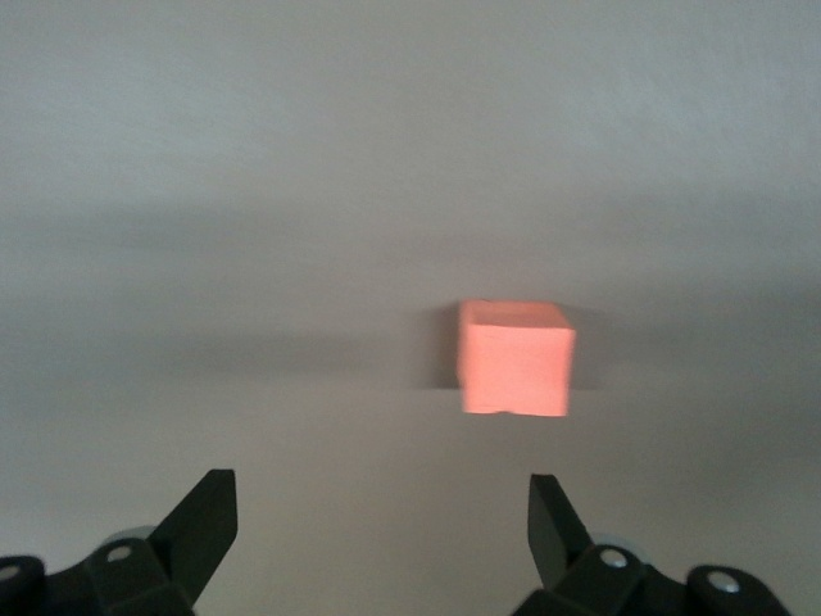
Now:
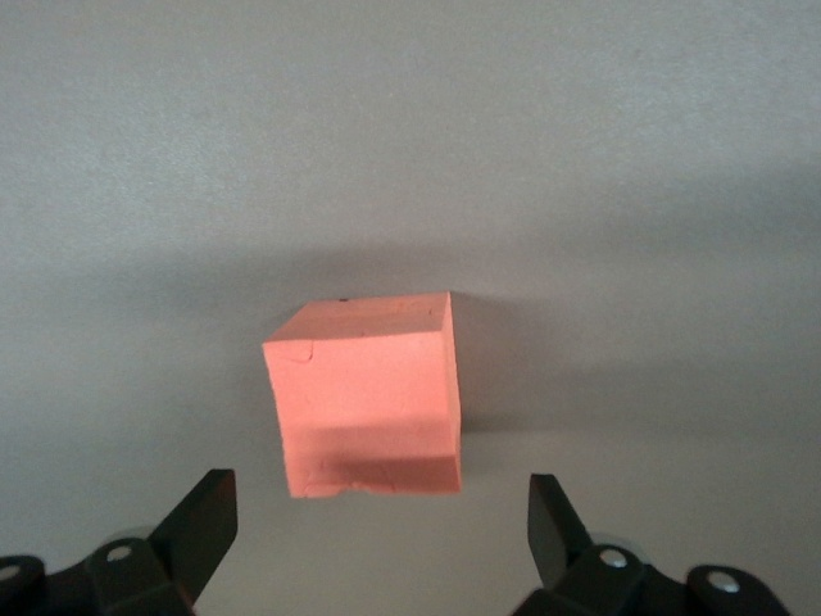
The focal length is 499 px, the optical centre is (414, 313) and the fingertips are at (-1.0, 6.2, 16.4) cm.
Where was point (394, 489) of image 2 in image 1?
[527, 415]
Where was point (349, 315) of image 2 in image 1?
[502, 311]
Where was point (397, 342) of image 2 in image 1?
[543, 332]
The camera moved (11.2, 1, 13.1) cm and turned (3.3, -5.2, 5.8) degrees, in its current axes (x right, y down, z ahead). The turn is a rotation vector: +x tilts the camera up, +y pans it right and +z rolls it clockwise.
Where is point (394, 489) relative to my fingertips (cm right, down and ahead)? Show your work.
Same point in image 1: (527, 415)
Lens distortion: small
Without the rotation = (527, 415) rotated by (-3.3, 5.2, -5.8) degrees = (589, 434)
Parallax in x = 589 − 394 = 195 px
Pixels from centre = 589 − 414 = 175 px
Depth = (focal length × move right − pixels from centre × move ahead) / parallax = (499 × 11.2 − 175 × 13.1) / 195 = (5588.8 − 2292.5) / 195 = 3296.3 / 195 = 16.9 cm
Right of the camera = (x − centre x) × depth / focal length = (394 − 414) × 16.9 / 499 = -0.7 cm
Down from the camera = (y − centre y) × depth / focal length = (489 − 313) × 16.9 / 499 = 6.0 cm
Offset = (right, down, depth) − fingertips = (-0.7, 6.0, 16.9) − (-1.0, 6.2, 16.4) = (0.3, -0.2, 0.5) cm
Between the fingers? yes
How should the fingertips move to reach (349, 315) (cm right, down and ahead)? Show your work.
Same point in image 1: (502, 311)
Lens distortion: small
Without the rotation = (502, 311) rotated by (-3.3, 5.2, -5.8) degrees = (550, 329)
Parallax in x = 550 − 349 = 201 px
Pixels from centre = 550 − 414 = 136 px
Depth = (focal length × move right − pixels from centre × move ahead) / parallax = (499 × 11.2 − 136 × 13.1) / 201 = (5588.8 − 1781.6) / 201 = 3807.2 / 201 = 18.9 cm
Right of the camera = (x − centre x) × depth / focal length = (349 − 414) × 18.9 / 499 = -2.5 cm
Down from the camera = (y − centre y) × depth / focal length = (315 − 313) × 18.9 / 499 = 0.1 cm
Offset = (right, down, depth) − fingertips = (-2.5, 0.1, 18.9) − (-1.0, 6.2, 16.4) = (-1.5, -6.1, 2.5) cm
Between the fingers? no
